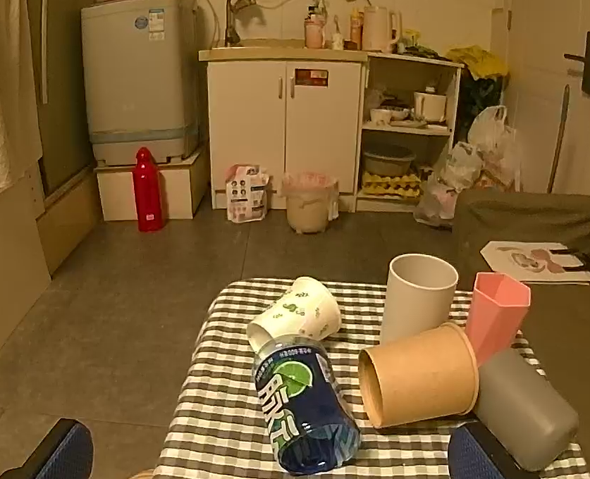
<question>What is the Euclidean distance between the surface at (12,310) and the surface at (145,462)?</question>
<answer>0.77 meters</answer>
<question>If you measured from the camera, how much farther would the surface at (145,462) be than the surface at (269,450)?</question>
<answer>0.51 meters</answer>
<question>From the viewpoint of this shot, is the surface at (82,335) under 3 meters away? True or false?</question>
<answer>true</answer>
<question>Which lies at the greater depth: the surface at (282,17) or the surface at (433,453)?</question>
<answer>the surface at (282,17)</answer>
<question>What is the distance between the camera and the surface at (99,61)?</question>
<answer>1.70 meters</answer>
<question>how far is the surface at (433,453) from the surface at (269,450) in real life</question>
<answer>0.15 meters</answer>
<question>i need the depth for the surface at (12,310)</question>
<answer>1.22 meters</answer>
